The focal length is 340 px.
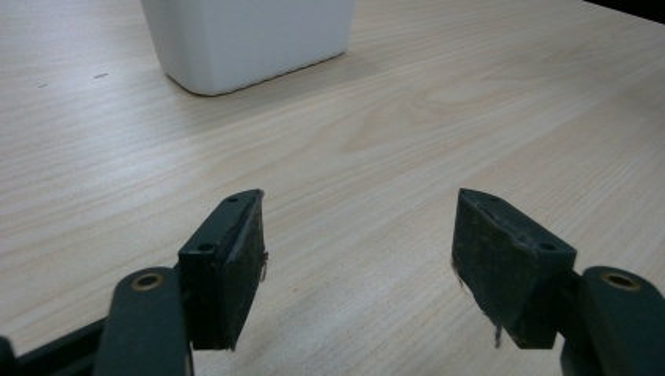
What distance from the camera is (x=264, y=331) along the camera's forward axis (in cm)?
11.9

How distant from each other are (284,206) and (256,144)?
49mm

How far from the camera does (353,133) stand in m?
0.208

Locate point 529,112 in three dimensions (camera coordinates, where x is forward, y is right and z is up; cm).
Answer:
(24.8, 14.4, 5.6)

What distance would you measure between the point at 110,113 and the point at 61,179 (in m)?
0.057

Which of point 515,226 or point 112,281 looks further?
point 112,281

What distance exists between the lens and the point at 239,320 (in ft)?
0.253

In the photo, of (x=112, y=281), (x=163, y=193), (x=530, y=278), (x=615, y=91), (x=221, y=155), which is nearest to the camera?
(x=530, y=278)

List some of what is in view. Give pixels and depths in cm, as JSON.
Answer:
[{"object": "holder", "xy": [247, 39], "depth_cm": 20.6}]

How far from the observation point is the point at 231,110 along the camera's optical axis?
8.42 inches

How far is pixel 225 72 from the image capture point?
0.210m

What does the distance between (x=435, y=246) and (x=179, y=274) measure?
11.4 cm

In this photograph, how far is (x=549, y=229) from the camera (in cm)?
16.6

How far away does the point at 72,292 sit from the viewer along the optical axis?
0.401 ft

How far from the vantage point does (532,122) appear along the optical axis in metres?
0.237

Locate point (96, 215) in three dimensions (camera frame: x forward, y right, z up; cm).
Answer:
(14.7, -10.3, -1.2)

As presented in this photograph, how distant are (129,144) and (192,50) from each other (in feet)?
0.211

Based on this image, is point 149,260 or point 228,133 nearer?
point 149,260
